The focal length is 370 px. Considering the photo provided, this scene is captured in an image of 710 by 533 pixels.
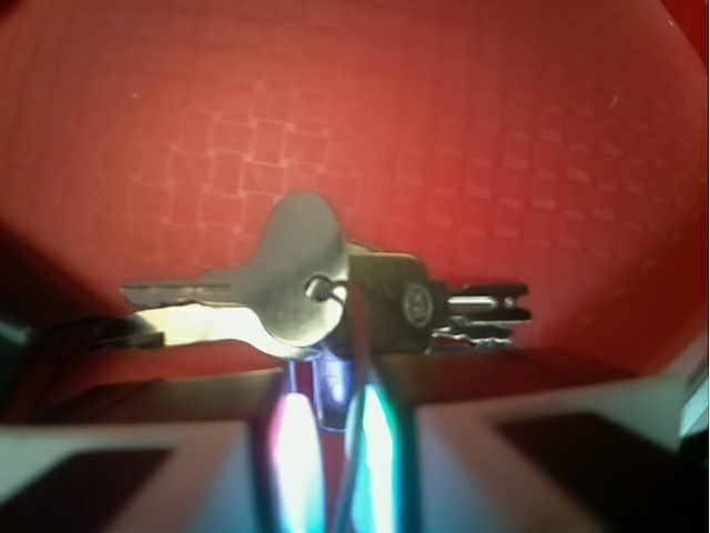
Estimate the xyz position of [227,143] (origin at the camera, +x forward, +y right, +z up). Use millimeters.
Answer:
(81, -25, 29)

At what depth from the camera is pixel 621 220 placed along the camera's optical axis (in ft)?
0.280

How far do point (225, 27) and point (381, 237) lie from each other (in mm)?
61

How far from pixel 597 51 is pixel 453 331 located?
8.0 centimetres

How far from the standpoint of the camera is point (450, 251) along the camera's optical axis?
0.084 meters

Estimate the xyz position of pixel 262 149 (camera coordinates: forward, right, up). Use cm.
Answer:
(8.2, -1.7, 2.7)

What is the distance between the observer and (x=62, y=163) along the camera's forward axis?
0.080 metres

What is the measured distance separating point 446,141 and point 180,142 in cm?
6.1

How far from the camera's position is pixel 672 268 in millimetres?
83

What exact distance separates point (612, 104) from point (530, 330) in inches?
2.37

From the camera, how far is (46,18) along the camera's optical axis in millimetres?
79

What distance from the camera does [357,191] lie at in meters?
0.083

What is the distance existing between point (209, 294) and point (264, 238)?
0.017 meters

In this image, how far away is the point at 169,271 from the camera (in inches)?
3.19

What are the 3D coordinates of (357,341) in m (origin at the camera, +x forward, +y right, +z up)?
(0.079, 0.004, -0.015)

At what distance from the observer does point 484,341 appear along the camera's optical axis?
3.27 inches

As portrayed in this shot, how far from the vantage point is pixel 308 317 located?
0.257 ft

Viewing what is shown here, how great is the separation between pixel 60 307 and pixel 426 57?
0.096 m
